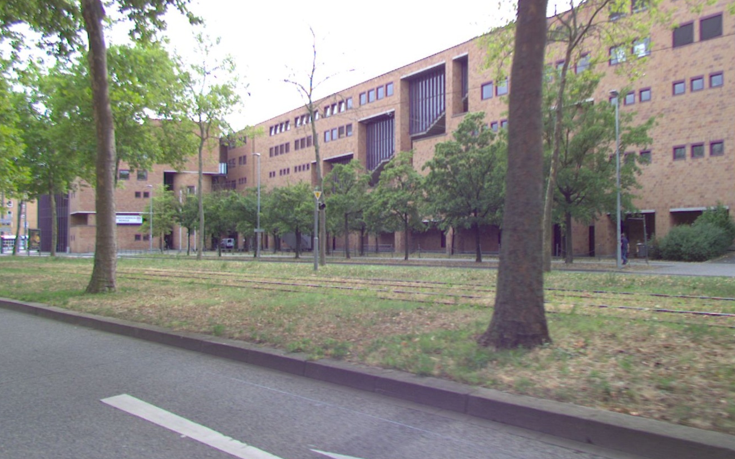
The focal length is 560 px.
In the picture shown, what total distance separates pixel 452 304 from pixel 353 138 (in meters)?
60.0

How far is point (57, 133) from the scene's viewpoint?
43.4 metres

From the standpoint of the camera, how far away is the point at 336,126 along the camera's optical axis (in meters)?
73.2

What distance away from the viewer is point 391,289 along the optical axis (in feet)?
51.4

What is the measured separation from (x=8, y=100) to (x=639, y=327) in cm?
2271

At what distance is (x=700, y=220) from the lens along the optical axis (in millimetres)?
34362

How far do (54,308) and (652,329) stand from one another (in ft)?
35.5

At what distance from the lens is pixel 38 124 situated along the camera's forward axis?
47360 mm

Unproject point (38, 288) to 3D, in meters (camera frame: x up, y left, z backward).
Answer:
(-1.64, 9.49, -16.49)

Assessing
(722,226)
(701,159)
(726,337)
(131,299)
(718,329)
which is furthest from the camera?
(701,159)

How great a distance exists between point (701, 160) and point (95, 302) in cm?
3755

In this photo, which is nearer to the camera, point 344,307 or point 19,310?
point 344,307

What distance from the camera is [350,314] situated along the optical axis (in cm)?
931

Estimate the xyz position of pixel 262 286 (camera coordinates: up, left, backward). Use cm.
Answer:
(-172, 324, -1738)

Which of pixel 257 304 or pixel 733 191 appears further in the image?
pixel 733 191

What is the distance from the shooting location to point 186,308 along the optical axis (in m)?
11.0

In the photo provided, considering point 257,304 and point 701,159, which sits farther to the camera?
point 701,159

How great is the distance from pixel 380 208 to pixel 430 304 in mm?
25243

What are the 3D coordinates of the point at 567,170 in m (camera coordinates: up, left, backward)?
(3.19, -11.08, -30.27)

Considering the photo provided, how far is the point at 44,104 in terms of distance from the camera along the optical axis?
1891 inches

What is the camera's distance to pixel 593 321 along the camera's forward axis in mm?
7669

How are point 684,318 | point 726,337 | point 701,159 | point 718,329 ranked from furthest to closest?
point 701,159 > point 684,318 > point 718,329 > point 726,337

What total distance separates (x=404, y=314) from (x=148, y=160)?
38.9m
